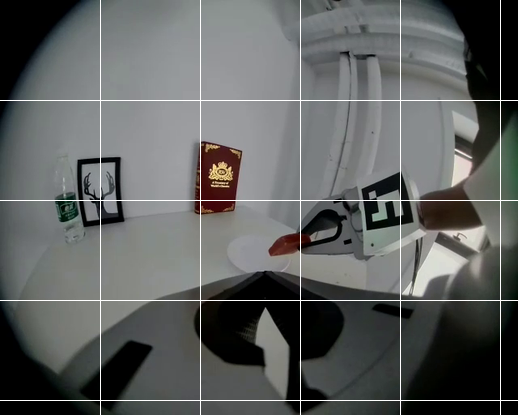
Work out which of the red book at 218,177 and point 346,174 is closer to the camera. the red book at 218,177
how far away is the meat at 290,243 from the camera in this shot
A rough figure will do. about 0.19 metres
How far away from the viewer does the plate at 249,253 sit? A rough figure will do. about 0.29 metres
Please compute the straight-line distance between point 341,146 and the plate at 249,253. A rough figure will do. about 0.74 metres
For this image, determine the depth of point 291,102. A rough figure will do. about 0.65 metres
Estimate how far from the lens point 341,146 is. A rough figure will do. about 0.58 metres
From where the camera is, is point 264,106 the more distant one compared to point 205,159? yes
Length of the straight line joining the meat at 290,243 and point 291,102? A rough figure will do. about 0.90 metres
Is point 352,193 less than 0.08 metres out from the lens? no
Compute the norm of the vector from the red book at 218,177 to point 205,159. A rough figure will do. about 0.09 metres
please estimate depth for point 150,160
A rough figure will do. about 0.31 metres
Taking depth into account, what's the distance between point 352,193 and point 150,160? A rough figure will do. about 0.53 metres
